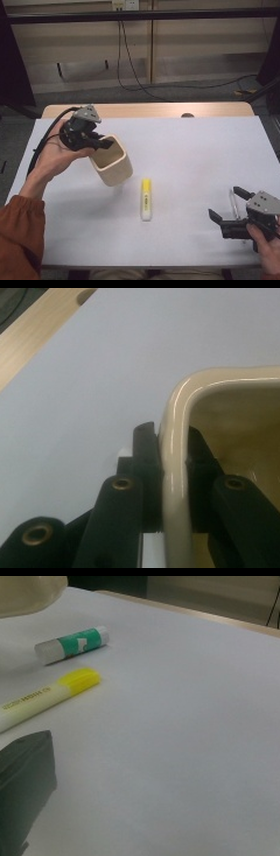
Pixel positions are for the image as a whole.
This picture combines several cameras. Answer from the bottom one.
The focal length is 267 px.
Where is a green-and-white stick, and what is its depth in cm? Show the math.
Pixel: (72, 644)
Endpoints: (37, 656), (106, 633)
Span in the image = sqrt((106 - 37)**2 + (656 - 633)**2) = 73 px
Actual span ~ 9.6 cm
Distance from the camera = focal length * actual span / span in the image = 267 * 9.6 / 73 = 35.1 cm
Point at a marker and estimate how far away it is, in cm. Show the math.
Pixel: (39, 700)
Endpoints: (33, 692), (43, 710)
Span in the image = sqrt((43 - 33)**2 + (710 - 692)**2) = 21 px
Actual span ~ 1.9 cm
Distance from the camera = focal length * actual span / span in the image = 267 * 1.9 / 21 = 24.2 cm
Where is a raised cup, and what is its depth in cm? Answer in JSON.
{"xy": [10, 593], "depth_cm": 23.6}
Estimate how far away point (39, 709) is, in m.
0.241
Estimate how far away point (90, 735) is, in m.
0.223
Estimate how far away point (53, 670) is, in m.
0.311
